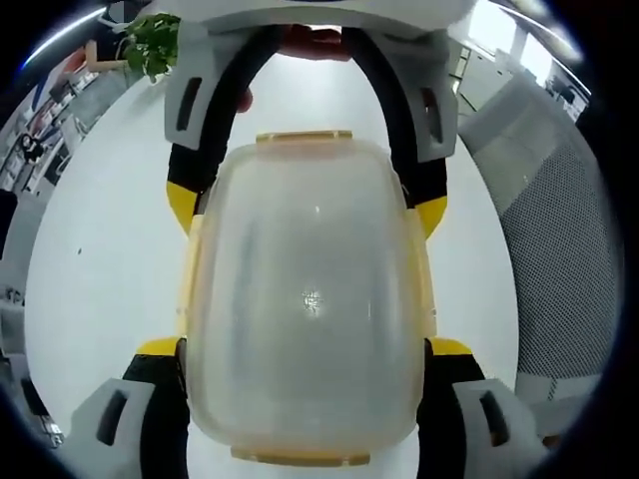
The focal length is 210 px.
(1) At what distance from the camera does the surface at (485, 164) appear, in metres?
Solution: 0.215m
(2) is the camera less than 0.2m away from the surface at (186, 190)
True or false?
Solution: true
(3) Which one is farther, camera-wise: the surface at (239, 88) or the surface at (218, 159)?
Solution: the surface at (218, 159)
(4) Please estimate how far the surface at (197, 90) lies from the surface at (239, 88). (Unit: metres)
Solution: 0.020m
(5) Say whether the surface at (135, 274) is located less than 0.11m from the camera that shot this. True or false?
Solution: false
